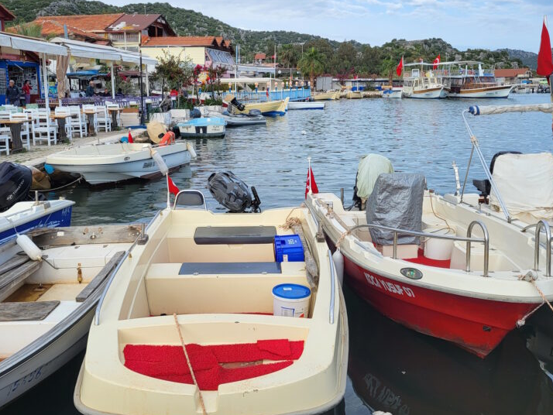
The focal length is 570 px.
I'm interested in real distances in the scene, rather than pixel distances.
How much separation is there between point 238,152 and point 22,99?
32.5 ft

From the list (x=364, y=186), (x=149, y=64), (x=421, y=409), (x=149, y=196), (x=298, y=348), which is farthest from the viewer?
(x=149, y=64)

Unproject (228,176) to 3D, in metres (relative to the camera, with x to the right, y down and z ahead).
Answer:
(-0.81, -0.52, 9.65)

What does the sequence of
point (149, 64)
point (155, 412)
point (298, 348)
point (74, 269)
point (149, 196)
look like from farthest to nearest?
point (149, 64), point (149, 196), point (74, 269), point (298, 348), point (155, 412)

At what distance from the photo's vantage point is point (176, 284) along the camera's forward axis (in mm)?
5608

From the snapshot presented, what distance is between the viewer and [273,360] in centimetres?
430

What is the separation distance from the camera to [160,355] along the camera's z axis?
4.28m

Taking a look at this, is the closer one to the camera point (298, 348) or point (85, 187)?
point (298, 348)

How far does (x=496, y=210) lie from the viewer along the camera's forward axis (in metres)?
8.24

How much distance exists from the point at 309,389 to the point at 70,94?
1088 inches

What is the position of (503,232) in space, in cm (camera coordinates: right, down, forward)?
(286, 31, 735)

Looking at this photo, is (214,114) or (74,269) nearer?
(74,269)

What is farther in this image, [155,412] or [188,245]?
[188,245]

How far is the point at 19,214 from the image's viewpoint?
8.66 m

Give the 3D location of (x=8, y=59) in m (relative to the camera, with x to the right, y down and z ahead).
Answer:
(-11.89, -6.57, 24.79)

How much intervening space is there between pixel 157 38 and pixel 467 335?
54917 millimetres

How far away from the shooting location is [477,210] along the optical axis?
325 inches

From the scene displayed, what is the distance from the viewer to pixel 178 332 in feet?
14.6

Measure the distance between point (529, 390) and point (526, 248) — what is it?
1.64m

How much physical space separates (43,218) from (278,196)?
25.6 ft

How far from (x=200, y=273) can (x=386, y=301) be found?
235 cm

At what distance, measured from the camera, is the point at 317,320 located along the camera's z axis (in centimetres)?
458

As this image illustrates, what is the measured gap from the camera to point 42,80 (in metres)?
28.2
